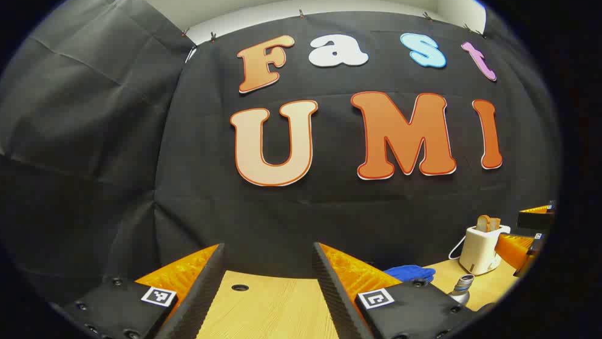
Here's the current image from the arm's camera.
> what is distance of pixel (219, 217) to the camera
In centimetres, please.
About 64.7 centimetres.
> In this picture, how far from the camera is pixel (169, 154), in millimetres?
Somewhere near 656 millimetres.
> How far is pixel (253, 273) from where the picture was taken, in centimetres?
Somewhere near 63.9 centimetres.
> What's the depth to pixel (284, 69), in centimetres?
Around 68.1 centimetres.
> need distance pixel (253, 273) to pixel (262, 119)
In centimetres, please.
Roughly 66.2 centimetres in a straight line.
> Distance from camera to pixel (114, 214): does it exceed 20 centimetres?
Yes.
